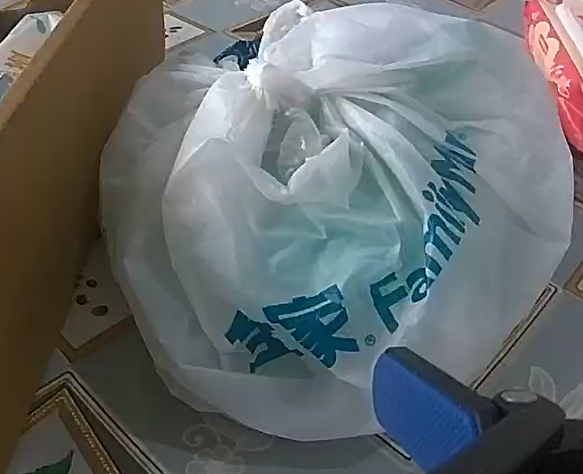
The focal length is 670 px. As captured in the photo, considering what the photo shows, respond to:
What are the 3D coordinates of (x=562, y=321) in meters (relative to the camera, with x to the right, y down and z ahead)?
(0.145, 0.044, 0.334)

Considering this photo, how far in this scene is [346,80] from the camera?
27.0 cm

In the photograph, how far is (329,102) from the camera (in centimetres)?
26.5

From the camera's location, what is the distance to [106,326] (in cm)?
31.6

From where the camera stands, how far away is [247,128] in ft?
0.836

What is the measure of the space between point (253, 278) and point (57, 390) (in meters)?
0.118

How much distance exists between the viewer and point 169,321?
0.266 m

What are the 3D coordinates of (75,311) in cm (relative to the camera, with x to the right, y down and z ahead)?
(-10.7, 3.8, 32.2)

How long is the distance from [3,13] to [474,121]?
0.367 meters

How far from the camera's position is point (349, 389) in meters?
0.247

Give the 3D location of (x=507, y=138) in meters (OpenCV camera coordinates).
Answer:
(0.093, -0.040, 0.273)

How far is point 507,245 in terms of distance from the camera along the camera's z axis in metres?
0.256

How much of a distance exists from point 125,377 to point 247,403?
7.2 cm

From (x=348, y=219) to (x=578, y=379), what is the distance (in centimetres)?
16.0

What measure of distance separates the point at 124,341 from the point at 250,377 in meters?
0.087

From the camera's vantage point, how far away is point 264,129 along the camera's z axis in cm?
25.8

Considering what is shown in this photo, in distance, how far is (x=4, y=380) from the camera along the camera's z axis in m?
0.245
